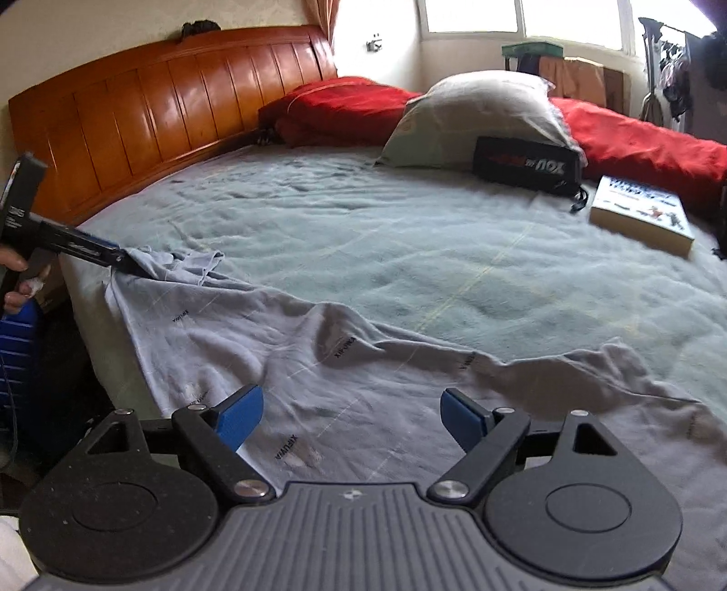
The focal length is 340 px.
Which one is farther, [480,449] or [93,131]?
[93,131]

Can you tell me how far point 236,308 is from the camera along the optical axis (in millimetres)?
304

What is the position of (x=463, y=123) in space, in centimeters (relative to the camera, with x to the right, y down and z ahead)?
(22.9, -39.3, 59.8)

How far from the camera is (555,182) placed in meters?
0.488

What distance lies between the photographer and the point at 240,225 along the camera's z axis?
0.487 meters

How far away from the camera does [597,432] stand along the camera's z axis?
0.229 ft

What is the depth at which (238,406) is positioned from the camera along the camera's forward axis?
0.114 m

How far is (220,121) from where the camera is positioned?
109.7cm

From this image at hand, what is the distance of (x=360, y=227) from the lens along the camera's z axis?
0.435 meters

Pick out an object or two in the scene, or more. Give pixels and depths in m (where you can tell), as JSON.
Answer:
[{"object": "pale green bedsheet", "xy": [409, 236], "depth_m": 0.401}, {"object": "wooden headboard", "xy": [159, 113], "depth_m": 0.908}, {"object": "light grey garment", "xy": [281, 363], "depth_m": 0.244}, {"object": "black pouch", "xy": [527, 163], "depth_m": 0.514}, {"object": "book", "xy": [640, 213]}, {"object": "grey pillow", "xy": [481, 109], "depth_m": 0.585}]

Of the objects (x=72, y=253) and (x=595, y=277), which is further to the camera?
(x=595, y=277)

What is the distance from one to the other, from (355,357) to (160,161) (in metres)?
1.161

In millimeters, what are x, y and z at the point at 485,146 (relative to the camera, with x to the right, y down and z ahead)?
(252, -317, 555)

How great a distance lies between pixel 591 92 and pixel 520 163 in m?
1.297

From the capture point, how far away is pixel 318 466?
18.2cm

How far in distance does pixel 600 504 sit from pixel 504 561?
0.024 meters

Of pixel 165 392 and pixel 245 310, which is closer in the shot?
pixel 165 392

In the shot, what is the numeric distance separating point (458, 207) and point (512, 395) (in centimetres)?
35.1
